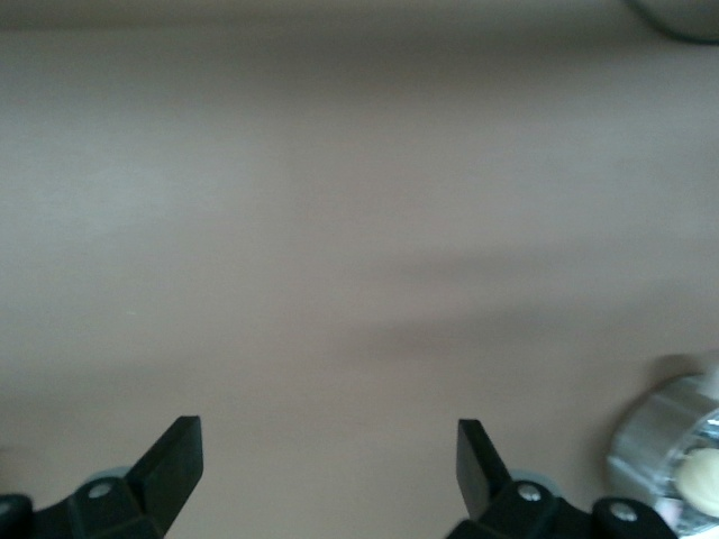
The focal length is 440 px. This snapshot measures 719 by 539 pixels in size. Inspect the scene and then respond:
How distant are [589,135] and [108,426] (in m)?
0.628

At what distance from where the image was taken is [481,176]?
1.586 feet

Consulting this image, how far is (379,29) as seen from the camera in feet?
1.489

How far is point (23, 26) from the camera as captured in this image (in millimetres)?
419

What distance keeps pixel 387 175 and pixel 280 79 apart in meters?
0.149

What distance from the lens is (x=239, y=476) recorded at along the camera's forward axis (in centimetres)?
49.5

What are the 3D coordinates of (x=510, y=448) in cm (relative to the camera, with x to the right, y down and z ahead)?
(18.1, 21.6, 52.7)

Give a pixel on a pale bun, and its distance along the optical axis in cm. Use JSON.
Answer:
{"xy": [699, 477], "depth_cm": 52.4}

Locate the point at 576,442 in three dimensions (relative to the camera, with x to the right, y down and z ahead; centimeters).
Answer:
(26.6, 21.3, 53.5)

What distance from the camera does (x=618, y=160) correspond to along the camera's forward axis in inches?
19.59

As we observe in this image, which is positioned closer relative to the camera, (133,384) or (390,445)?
(133,384)

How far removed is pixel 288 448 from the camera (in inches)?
19.54

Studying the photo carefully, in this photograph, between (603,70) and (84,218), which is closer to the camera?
(84,218)

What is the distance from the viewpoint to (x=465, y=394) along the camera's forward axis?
51.2 centimetres

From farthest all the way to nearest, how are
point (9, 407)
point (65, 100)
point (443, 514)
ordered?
1. point (443, 514)
2. point (9, 407)
3. point (65, 100)

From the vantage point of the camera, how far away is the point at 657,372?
53.5 cm

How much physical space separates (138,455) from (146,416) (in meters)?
0.047

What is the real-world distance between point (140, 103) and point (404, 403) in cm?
43.0
